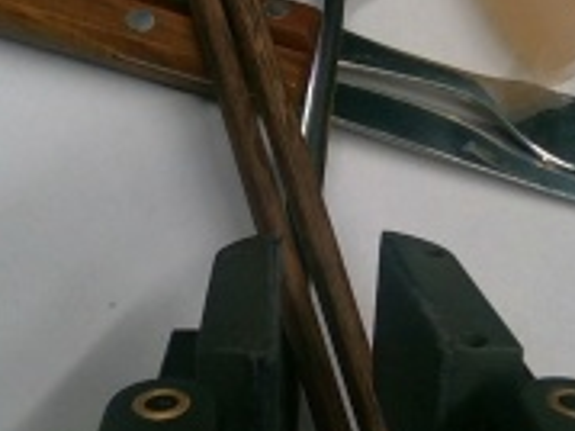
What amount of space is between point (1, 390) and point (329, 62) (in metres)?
0.094

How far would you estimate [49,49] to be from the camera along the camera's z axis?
0.150m

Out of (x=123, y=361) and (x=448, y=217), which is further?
(x=448, y=217)

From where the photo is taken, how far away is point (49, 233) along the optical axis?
0.135m

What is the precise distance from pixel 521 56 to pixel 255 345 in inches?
4.90

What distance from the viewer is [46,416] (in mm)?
119

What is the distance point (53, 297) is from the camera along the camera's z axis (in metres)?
0.129

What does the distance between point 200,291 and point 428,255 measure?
0.054 m

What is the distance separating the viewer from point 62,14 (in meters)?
0.146

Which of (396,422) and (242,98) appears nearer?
(396,422)

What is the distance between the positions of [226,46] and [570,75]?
0.086 m

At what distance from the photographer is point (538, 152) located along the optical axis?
0.159 m

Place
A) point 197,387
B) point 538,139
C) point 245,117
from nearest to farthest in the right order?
point 197,387 → point 245,117 → point 538,139

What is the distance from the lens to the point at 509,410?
0.234ft

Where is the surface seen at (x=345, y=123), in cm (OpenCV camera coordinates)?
(1.2, -2.0, 15.4)

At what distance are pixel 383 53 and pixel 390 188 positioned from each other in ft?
0.108

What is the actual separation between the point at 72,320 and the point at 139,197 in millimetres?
29

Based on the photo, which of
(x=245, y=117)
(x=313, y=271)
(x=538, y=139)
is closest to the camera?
(x=313, y=271)

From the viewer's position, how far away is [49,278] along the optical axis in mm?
131

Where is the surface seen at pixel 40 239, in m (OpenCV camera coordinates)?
(-0.048, 0.005, 0.134)

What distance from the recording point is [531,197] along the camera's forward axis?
0.519ft

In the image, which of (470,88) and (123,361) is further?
(470,88)

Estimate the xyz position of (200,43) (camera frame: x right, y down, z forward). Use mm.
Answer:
(-19, -36, 149)
